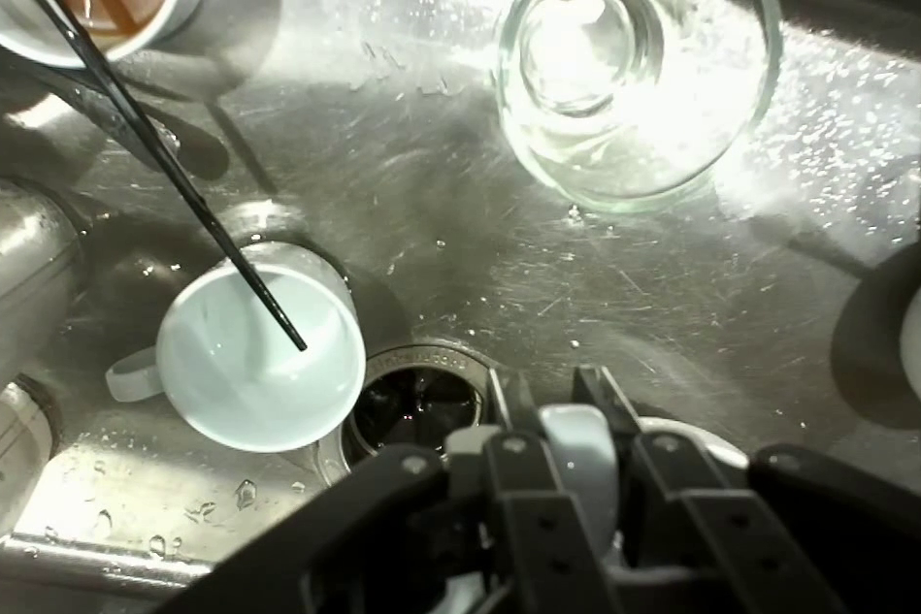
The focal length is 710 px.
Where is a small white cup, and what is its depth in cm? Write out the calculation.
Position in the image: (259, 394)
Endpoints: (181, 293), (329, 431)
Size in pixels = √((329 − 181)² + (431 − 293)²) = 202 px
Physical size ≈ 8.7 cm
Distance from the camera = focal length × physical size / size in pixels = 710 × 8.7 / 202 = 30.6 cm
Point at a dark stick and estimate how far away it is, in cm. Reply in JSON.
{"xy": [74, 32], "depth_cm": 24.4}
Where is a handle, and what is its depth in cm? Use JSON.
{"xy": [134, 379], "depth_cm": 30.8}
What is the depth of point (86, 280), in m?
0.356
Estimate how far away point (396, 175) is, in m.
0.345
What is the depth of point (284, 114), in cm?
33.1
